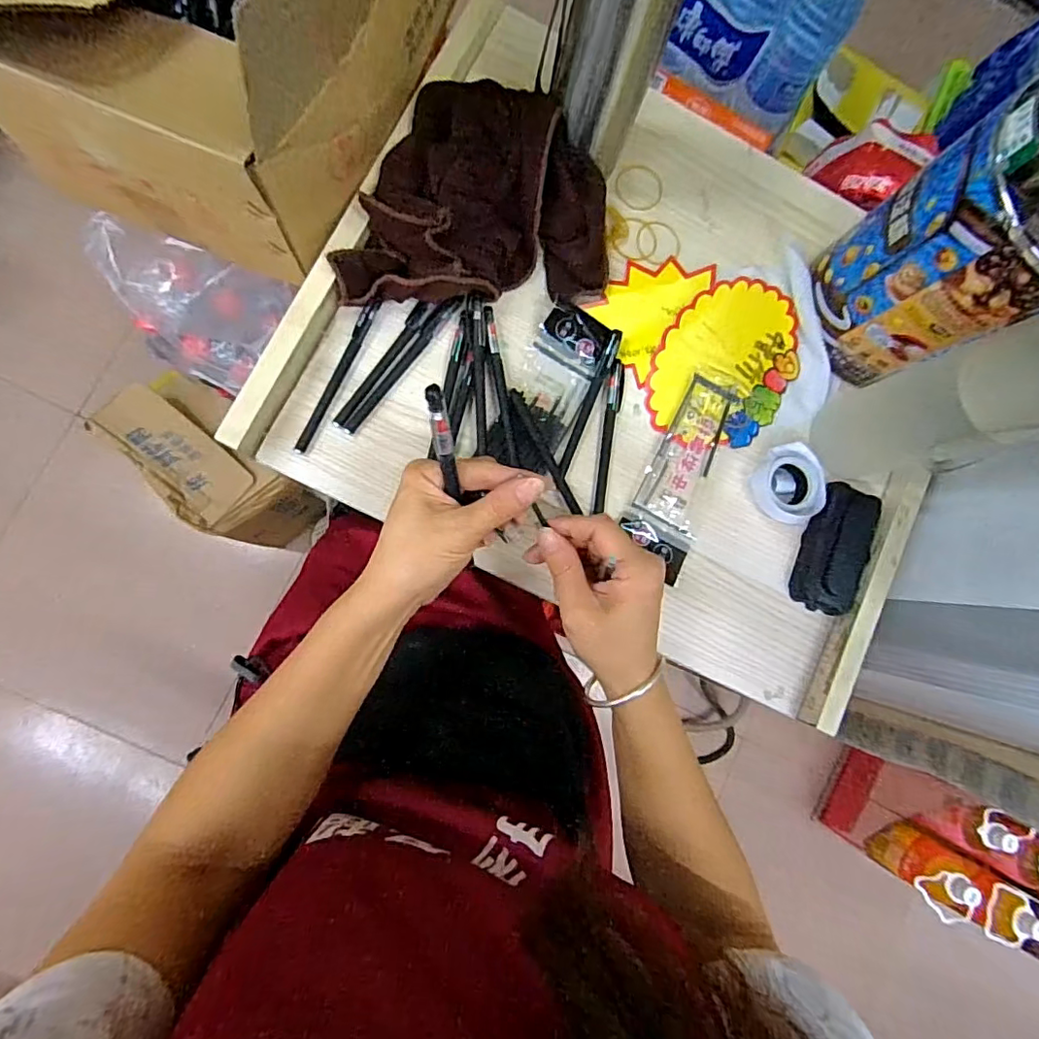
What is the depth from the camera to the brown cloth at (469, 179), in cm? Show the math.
Edges: (327, 254), (607, 254)
Real size parallel to the image plane ≈ 21.8 cm
Size in pixels = 607 − 327 = 280 px
Focal length ≈ 550 px
Distance = focal length × real size / size in pixels = 550 × 21.8 / 280 = 42.8 cm
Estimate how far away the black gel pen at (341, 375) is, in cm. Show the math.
Edges: (375, 300), (299, 453)
Real size parallel to the image plane ≈ 13.5 cm
Size in pixels = √((375 − 299)² + (453 − 300)²) = 171 px
Distance = focal length × real size / size in pixels = 550 × 13.5 / 171 = 43.4 cm
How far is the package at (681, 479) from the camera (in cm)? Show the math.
Edges: (717, 384), (648, 551)
Real size parallel to the image plane ≈ 15.3 cm
Size in pixels = √((717 − 648)² + (551 − 384)²) = 181 px
Distance = focal length × real size / size in pixels = 550 × 15.3 / 181 = 46.5 cm
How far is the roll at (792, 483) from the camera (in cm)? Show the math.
Edges: (795, 441), (795, 526)
Real size parallel to the image plane ≈ 7.2 cm
Size in pixels = 526 − 441 = 85 px
Distance = focal length × real size / size in pixels = 550 × 7.2 / 85 = 46.6 cm
